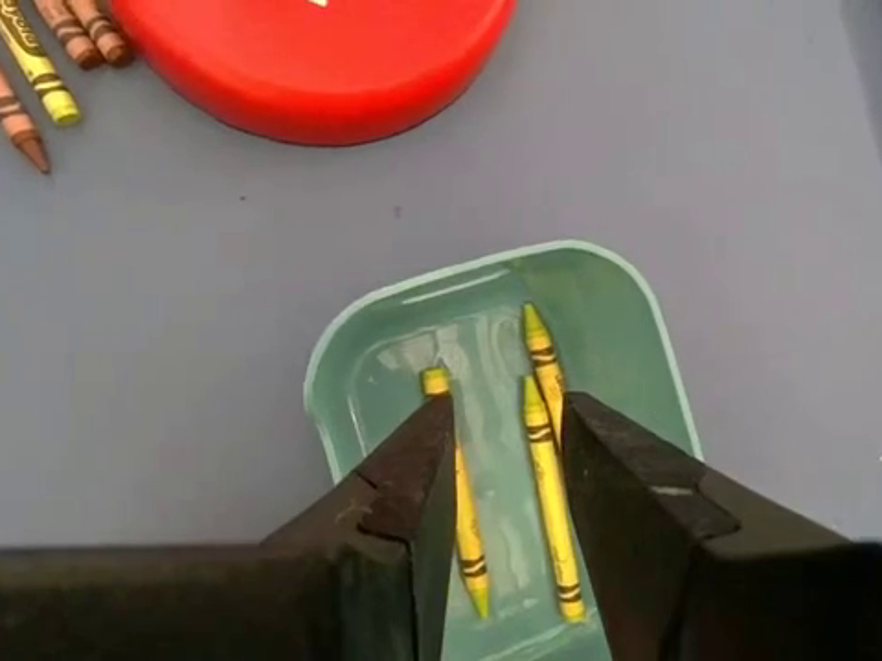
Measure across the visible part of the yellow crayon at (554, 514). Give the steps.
Actual size ≈ 9.1 cm
Opposite edges: (529, 376), (574, 622)
Apparent size = √((574 − 529)² + (622 − 376)²) = 250 px
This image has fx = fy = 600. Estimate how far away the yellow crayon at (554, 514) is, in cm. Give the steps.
Distance from the camera = focal length × actual size ÷ apparent size = 600 × 9.1 ÷ 250 = 21.8 cm
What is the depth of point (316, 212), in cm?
21.1
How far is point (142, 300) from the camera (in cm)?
19.7
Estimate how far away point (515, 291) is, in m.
0.22
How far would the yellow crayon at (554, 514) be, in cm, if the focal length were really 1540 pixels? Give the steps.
Distance from the camera = focal length × actual size ÷ apparent size = 1540 × 9.1 ÷ 250 = 56.1 cm
